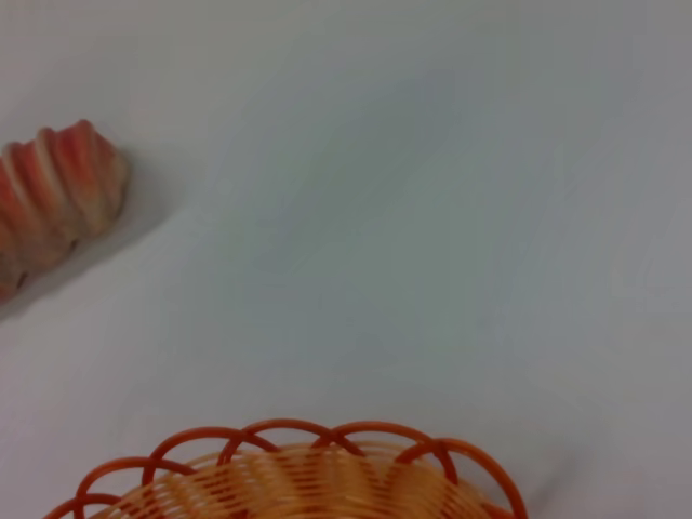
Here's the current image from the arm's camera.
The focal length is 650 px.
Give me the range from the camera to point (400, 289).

Roughly 28.4 centimetres.

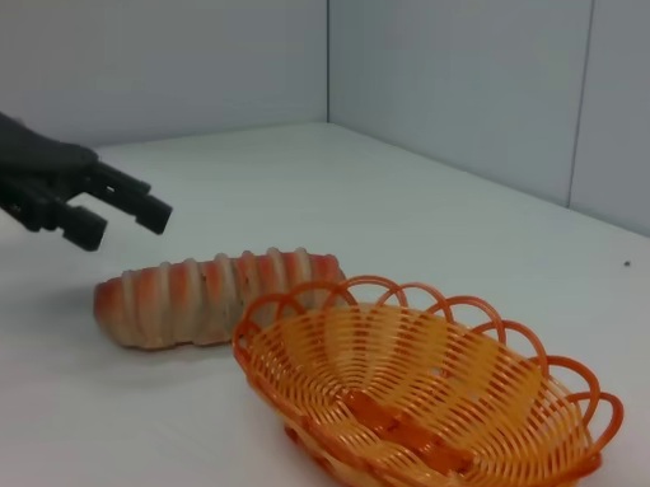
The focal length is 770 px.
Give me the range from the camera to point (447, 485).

Roughly 30.6 centimetres.

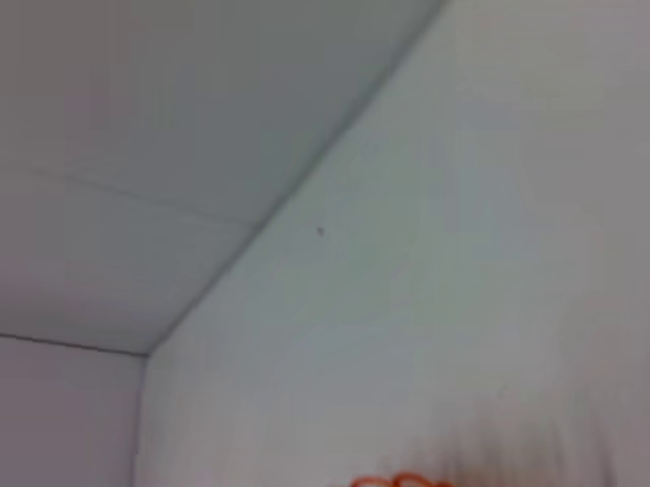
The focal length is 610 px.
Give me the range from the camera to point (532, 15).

Roughly 33.4 centimetres.

